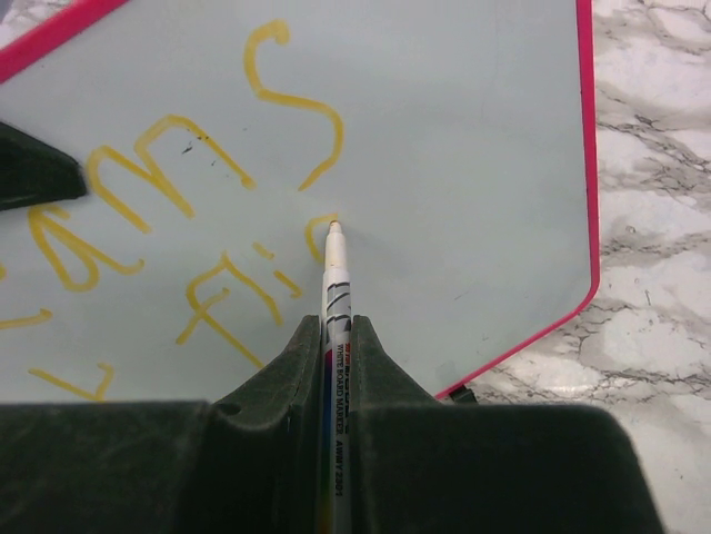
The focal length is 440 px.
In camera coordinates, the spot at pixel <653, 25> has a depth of 361 mm.
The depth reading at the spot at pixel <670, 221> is 322 mm.
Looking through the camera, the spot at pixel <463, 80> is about 160 mm away.
